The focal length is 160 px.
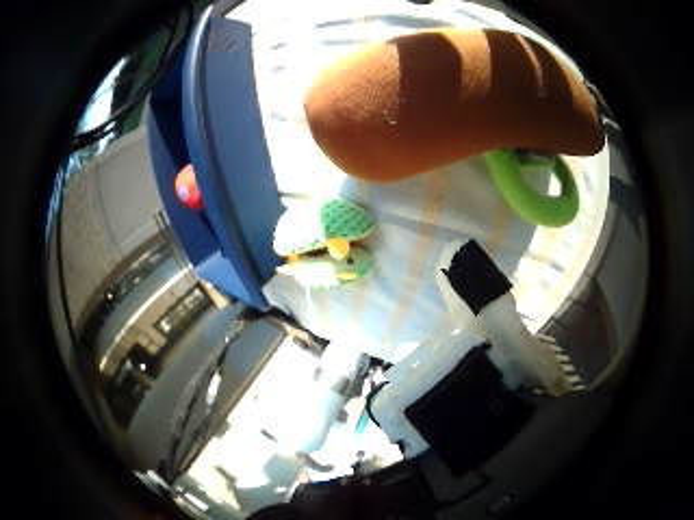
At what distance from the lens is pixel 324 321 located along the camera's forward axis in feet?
1.035

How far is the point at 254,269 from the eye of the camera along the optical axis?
0.155m

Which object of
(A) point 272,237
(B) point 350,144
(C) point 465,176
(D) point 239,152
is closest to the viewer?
(B) point 350,144

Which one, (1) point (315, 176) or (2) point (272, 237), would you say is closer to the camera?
(1) point (315, 176)

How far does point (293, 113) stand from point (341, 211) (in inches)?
4.45

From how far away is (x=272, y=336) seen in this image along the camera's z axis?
314.2 cm

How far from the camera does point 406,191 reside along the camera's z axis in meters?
0.127

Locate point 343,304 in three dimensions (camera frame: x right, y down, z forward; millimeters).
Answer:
(-1, 77, 252)

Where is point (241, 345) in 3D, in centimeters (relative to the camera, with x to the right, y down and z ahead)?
(-223.4, 196.3, 291.0)

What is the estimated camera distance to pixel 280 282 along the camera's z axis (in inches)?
11.98

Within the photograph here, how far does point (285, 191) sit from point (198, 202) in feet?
0.447

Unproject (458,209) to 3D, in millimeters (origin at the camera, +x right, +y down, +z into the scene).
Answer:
(93, -38, 114)

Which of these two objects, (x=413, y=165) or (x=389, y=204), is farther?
(x=389, y=204)

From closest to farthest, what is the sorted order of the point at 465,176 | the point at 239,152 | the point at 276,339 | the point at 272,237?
the point at 465,176 < the point at 239,152 < the point at 272,237 < the point at 276,339

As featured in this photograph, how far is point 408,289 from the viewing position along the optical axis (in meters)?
0.181

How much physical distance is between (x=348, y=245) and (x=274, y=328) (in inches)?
153.46

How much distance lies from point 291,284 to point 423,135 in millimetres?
288

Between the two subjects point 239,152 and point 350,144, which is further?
point 239,152

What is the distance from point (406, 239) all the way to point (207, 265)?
0.345 m

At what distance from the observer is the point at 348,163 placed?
0.077 m

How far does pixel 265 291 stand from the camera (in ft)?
1.193

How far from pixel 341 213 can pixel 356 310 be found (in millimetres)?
171

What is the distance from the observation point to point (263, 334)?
316.7 centimetres
